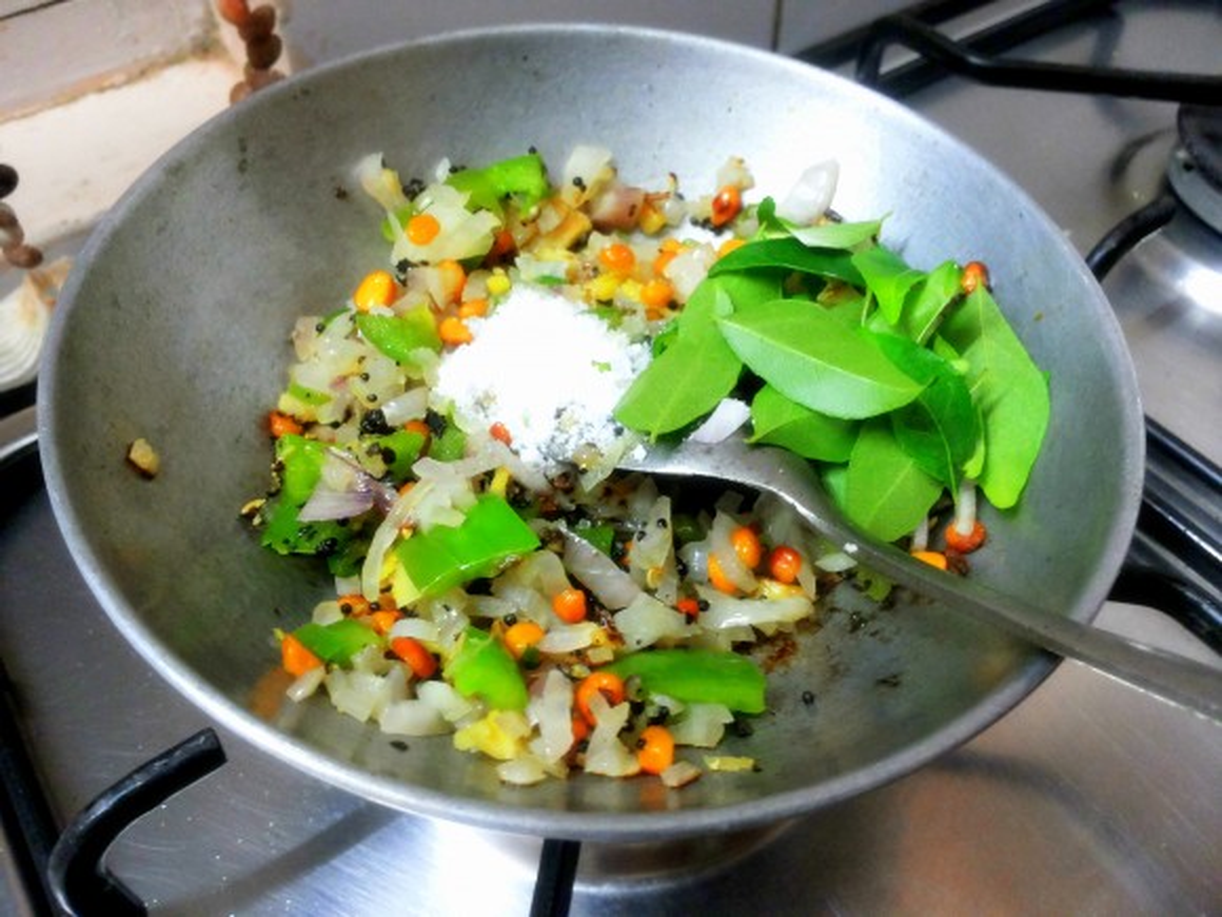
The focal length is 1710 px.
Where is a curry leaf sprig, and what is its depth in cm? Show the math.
Location: (856, 369)
Edges: (683, 315), (1041, 433)
Apparent size = √((1041 − 683)² + (433 − 315)²) = 377 px
Actual size ≈ 8.2 cm
Depth = focal length × actual size / apparent size = 1710 × 8.2 / 377 = 37.2 cm
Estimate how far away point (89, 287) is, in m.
0.35
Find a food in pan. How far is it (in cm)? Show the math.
Location: (550, 412)
Edges: (279, 551), (1006, 323)
Apparent size = √((1006 − 279)² + (551 − 323)²) = 762 px
Actual size ≈ 16.6 cm
Depth = focal length × actual size / apparent size = 1710 × 16.6 / 762 = 37.3 cm
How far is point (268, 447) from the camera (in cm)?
38.9
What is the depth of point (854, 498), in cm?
36.5
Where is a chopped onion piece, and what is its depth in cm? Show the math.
Location: (553, 717)
Edges: (550, 762), (557, 669)
Apparent size = √((557 − 550)² + (762 − 669)²) = 93 px
Actual size ≈ 1.8 cm
Depth = focal length × actual size / apparent size = 1710 × 1.8 / 93 = 33.1 cm
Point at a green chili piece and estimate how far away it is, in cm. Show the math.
Location: (698, 677)
Edges: (609, 665), (763, 688)
Apparent size = √((763 − 609)² + (688 − 665)²) = 156 px
Actual size ≈ 3.1 cm
Depth = focal length × actual size / apparent size = 1710 × 3.1 / 156 = 34.0 cm
